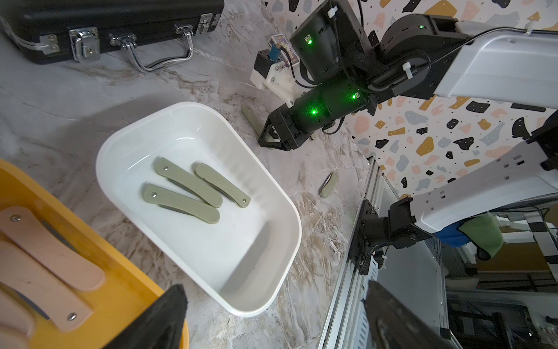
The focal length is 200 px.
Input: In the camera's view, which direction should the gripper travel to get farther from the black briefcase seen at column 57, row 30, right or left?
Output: right
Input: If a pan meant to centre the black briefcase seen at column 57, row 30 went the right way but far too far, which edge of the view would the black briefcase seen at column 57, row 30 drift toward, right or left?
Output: right
